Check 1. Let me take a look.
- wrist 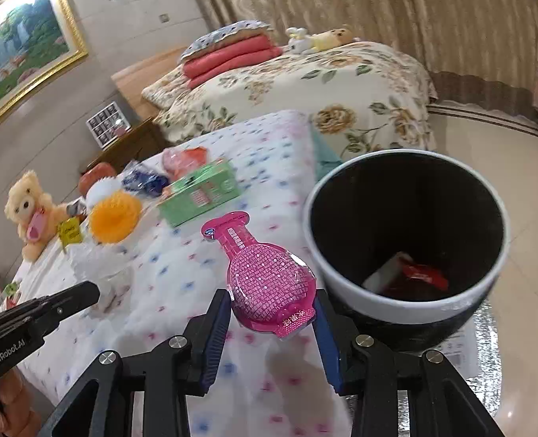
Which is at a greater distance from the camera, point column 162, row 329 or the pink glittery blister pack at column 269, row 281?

point column 162, row 329

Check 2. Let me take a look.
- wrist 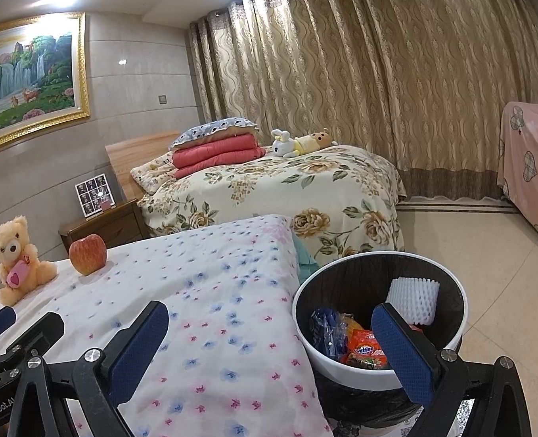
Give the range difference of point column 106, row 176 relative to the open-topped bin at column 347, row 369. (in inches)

about 52.1 inches

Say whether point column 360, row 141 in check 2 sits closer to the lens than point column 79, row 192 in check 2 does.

no

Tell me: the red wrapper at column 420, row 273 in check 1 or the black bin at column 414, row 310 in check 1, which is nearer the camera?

the black bin

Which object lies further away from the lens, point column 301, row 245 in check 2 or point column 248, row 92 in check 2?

point column 248, row 92 in check 2

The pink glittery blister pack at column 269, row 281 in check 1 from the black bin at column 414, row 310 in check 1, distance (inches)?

about 3.9 inches

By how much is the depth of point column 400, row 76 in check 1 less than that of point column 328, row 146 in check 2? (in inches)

28.5 inches

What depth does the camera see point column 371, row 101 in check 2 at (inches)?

about 65.5 inches

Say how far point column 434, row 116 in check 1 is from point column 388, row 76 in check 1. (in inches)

about 33.3 inches

